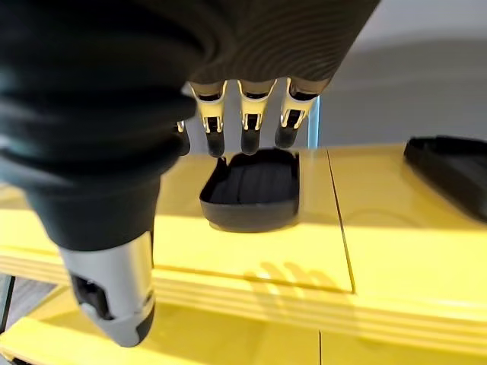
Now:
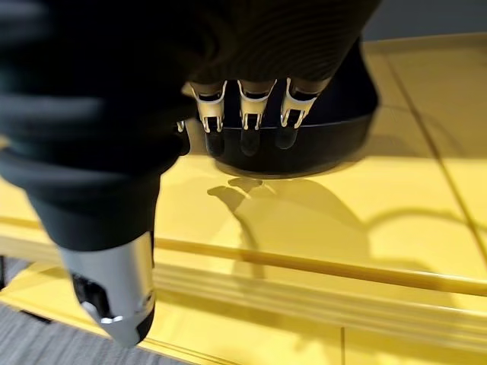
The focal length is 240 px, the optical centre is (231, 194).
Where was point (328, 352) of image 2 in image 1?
out of view
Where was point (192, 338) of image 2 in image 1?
out of view
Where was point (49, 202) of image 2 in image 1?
on the gripper
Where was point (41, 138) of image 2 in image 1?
on the gripper
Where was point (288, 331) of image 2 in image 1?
out of view
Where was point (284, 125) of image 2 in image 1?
on the gripper
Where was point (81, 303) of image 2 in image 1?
on the gripper
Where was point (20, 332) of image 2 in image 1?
out of view
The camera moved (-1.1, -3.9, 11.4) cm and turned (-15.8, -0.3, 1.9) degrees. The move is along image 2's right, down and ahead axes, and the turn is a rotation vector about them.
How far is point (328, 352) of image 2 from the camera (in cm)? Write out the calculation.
In image 1: out of view, so can't triangulate
Depth ≈ 40.1 cm
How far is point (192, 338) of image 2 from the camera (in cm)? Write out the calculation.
In image 1: out of view, so can't triangulate
Depth ≈ 47.0 cm
